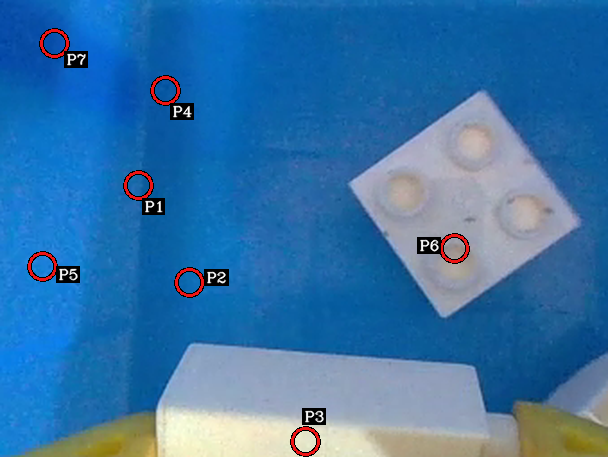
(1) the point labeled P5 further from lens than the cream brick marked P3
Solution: Yes.
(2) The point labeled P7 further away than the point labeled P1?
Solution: No.
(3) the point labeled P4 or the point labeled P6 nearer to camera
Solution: The point labeled P6.
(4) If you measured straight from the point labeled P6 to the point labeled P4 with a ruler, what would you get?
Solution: ~7.5 cm.
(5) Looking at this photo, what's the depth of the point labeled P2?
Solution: ~16.0 cm.
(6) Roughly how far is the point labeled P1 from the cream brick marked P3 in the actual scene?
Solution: ~9.5 cm.
